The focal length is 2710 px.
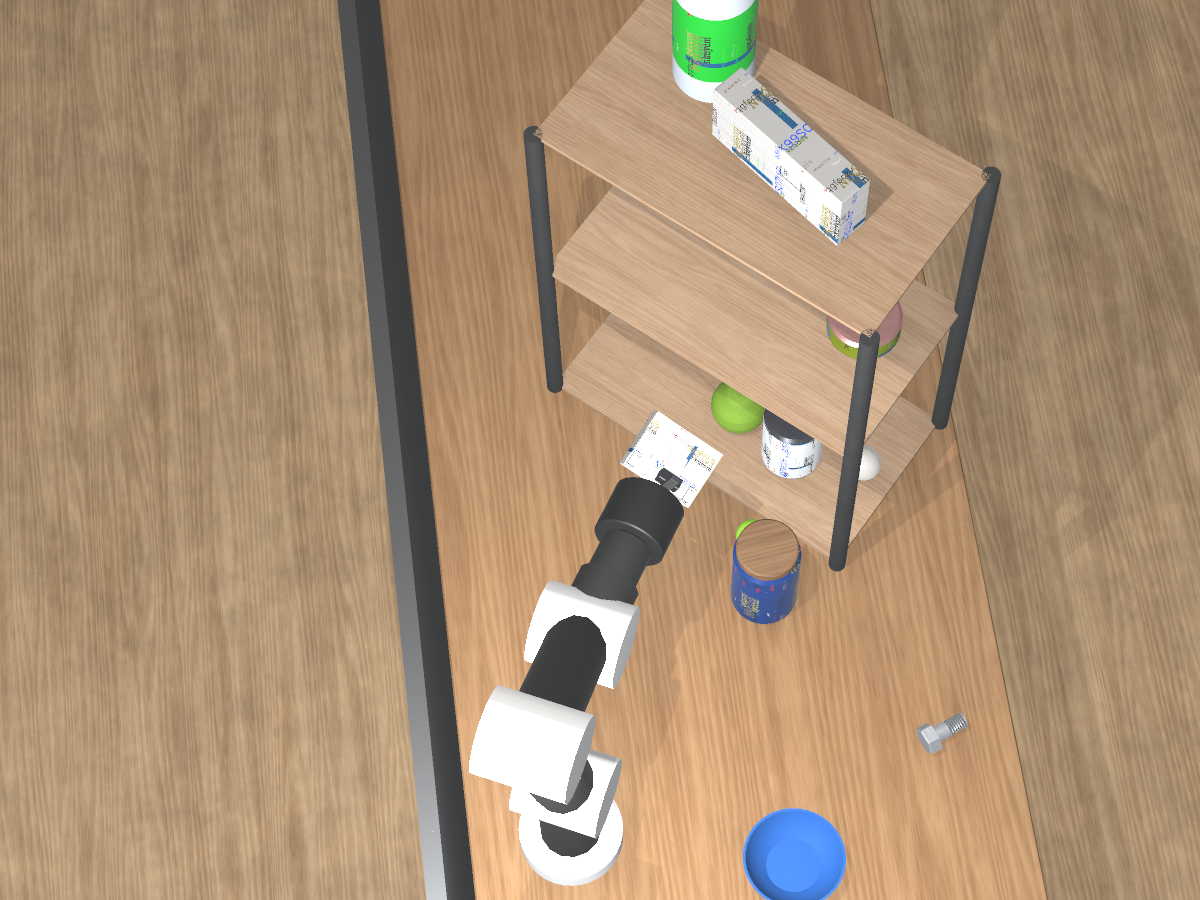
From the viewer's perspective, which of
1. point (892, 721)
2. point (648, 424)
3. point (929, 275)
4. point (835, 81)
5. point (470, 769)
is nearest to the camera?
point (470, 769)

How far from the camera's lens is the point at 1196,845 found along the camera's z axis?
12.682ft

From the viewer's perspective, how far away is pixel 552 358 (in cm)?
331.6

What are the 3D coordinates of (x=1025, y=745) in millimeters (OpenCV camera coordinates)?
(617, 428, 3934)

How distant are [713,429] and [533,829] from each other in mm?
565

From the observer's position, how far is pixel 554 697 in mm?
2694

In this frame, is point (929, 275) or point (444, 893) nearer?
point (444, 893)

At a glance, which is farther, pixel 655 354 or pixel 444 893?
pixel 655 354

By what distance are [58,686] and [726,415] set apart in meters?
1.24

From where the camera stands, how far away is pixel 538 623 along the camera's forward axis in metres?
2.88

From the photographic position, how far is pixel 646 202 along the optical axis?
282.4 cm

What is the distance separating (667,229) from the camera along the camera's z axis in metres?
3.15

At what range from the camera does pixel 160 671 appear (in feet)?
13.17

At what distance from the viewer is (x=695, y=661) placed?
10.661 ft

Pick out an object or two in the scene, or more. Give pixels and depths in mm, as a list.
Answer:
- jar [765, 571]: 3135 mm
- bolt [940, 732]: 3179 mm

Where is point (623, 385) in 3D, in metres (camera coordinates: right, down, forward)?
(0.029, -0.081, 3.400)

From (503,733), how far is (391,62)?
4.191 feet

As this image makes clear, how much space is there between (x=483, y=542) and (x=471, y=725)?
0.24 meters
